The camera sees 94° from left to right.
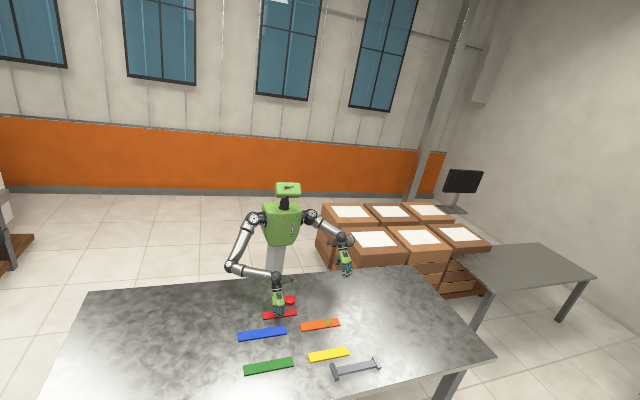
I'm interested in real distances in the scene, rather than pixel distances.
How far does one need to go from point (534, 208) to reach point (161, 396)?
17.872ft

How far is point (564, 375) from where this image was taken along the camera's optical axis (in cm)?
290.0

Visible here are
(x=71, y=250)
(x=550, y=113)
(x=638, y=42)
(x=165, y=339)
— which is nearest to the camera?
(x=165, y=339)

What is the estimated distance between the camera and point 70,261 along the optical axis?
3165mm

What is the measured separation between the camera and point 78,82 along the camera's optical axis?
13.006 feet

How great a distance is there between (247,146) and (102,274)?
9.009 feet

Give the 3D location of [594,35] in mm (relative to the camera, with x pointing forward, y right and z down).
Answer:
(4057, 3751, -2248)

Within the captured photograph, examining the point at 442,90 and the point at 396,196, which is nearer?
the point at 442,90

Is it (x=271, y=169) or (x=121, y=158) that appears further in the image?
(x=271, y=169)

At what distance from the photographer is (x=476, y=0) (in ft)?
14.19

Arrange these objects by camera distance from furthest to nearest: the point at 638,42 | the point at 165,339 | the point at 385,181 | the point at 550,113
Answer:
the point at 385,181 → the point at 550,113 → the point at 638,42 → the point at 165,339

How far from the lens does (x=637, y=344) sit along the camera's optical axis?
3489 millimetres

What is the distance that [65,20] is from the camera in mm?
3660

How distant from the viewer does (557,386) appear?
9.093ft

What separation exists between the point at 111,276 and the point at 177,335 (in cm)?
198.3

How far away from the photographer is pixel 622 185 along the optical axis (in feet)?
12.37

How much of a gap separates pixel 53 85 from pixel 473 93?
6.44 metres

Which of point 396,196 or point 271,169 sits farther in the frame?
point 396,196

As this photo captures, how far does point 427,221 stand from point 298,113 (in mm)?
2817

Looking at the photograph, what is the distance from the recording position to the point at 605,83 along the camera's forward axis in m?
3.94

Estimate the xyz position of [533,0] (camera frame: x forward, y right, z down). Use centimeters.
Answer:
(481.9, 346.5, -323.8)

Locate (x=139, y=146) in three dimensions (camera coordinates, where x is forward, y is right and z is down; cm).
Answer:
(446.9, -271.7, -80.5)

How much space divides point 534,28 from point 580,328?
4.50 meters
